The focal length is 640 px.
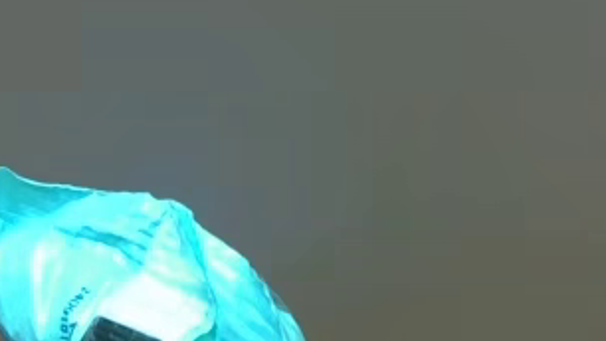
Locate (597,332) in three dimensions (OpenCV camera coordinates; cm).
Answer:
(12.6, 7.0, 29.8)

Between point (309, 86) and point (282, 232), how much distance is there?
59mm

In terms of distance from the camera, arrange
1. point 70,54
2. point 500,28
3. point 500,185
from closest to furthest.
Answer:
point 70,54
point 500,28
point 500,185

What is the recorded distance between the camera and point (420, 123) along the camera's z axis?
0.789ft

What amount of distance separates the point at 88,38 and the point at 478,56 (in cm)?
13.3

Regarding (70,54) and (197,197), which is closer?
(70,54)

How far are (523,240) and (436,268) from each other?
35mm

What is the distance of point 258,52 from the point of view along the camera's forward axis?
21.9 cm

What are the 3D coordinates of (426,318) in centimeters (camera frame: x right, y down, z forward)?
(5.1, 6.2, 28.0)

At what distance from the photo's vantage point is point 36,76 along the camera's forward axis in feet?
0.682

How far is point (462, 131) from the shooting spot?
9.63 inches

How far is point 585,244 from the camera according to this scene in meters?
0.276

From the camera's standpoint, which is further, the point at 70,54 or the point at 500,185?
the point at 500,185

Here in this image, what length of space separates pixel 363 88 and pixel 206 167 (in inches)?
2.44

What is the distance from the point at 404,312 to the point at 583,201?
81 millimetres

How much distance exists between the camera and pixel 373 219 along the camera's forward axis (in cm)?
25.4

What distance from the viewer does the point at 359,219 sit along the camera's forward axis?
253 mm

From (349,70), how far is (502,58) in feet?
0.173

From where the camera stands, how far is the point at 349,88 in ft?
0.755

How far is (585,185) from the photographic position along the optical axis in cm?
26.4

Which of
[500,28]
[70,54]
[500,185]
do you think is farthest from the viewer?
[500,185]

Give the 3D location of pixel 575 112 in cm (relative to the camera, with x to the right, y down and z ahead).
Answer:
(9.6, -2.1, 24.9)

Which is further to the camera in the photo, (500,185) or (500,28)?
(500,185)
